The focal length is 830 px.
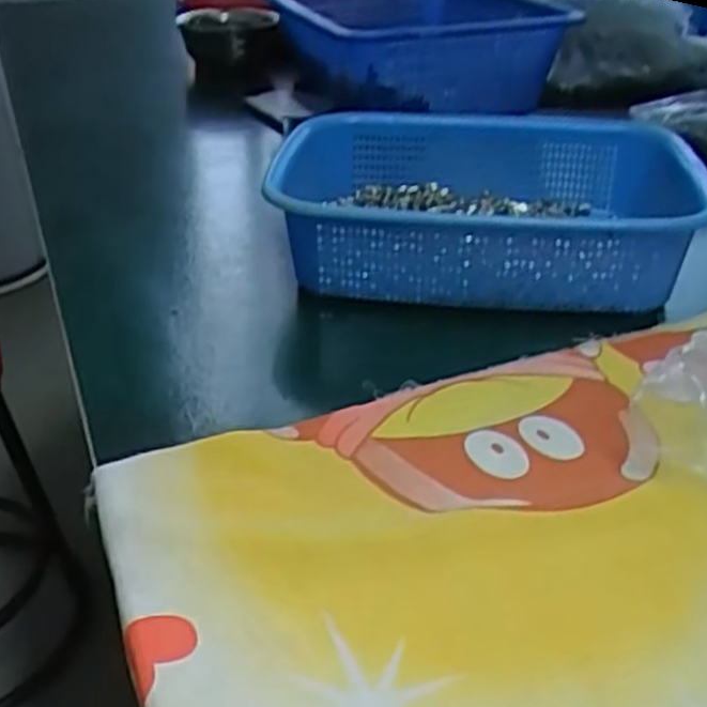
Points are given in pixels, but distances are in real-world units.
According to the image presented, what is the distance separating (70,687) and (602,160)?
103.0 cm

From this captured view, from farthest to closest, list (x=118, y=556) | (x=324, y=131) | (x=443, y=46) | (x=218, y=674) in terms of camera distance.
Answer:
(x=443, y=46) > (x=324, y=131) > (x=118, y=556) > (x=218, y=674)

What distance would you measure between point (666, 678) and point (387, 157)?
43.8 centimetres

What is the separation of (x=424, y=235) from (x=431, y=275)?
0.033m

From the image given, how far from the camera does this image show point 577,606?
32.5 centimetres

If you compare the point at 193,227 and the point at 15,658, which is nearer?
the point at 193,227

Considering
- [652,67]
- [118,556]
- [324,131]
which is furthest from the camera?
[652,67]

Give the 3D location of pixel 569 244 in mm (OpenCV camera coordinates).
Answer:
(125, -63, 482)

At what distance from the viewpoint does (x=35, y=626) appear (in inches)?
46.54

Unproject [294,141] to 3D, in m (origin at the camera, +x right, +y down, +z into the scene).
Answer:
(-0.041, -0.147, 0.575)

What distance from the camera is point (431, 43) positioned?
0.726 m

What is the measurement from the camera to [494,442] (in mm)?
413

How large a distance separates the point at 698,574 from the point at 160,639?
8.61 inches

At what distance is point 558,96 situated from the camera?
2.837 feet

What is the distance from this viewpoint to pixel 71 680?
3.908 ft

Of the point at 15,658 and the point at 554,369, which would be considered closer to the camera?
the point at 554,369

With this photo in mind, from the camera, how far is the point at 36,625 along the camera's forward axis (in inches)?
46.54

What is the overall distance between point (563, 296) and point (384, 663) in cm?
28.0

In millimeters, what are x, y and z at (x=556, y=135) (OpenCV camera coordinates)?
(156, -167, 637)

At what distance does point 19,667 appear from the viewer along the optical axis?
1.176 m

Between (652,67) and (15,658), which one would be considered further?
(15,658)

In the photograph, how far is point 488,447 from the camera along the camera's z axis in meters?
0.410

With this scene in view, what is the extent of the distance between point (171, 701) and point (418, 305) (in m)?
0.296
